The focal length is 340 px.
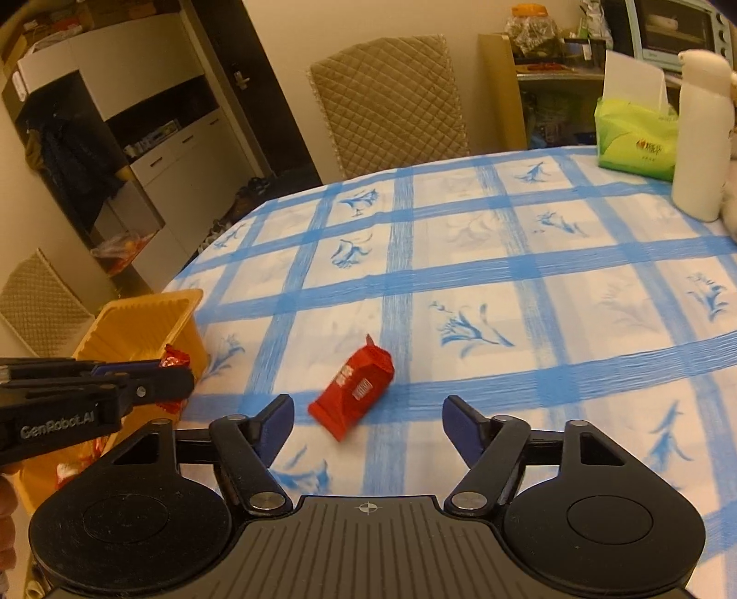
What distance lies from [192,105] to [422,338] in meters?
3.060

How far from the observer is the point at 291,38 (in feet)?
2.975

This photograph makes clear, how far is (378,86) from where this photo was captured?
2.837 ft

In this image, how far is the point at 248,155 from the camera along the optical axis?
275.7cm

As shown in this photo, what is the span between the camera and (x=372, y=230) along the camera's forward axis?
378 mm

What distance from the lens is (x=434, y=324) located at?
0.853ft

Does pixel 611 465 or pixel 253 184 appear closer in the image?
pixel 611 465

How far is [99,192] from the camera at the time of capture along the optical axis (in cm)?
155.7

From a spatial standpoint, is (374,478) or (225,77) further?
(225,77)

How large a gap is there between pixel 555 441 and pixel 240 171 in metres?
3.161

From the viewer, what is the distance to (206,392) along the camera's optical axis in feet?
0.936

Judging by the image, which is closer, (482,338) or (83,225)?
(482,338)

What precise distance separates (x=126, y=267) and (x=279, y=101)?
74.46 inches

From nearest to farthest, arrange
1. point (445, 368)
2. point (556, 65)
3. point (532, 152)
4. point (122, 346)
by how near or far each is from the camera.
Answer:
point (445, 368) → point (122, 346) → point (532, 152) → point (556, 65)

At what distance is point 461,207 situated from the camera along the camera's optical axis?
0.359 metres

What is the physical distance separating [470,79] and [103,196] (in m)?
2.138

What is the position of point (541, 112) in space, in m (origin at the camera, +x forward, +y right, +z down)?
(0.931, 0.605, -0.719)

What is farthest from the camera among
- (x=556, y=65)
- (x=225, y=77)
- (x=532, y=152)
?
(x=225, y=77)

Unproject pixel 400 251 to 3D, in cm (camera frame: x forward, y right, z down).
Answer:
(33.4, 3.2, -6.6)

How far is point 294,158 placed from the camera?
9.563ft

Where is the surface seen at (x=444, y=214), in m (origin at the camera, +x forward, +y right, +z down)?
(0.359, 0.084, -0.114)

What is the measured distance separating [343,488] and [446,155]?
1.033m

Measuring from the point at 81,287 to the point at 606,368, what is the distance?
7.862ft
